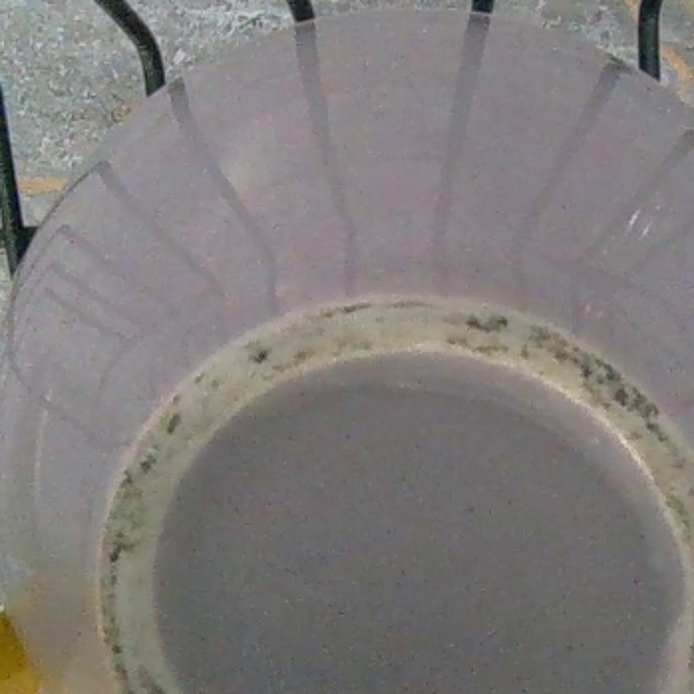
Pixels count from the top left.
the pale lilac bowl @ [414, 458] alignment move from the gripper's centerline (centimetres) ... left by 0.1 / up by 3.7
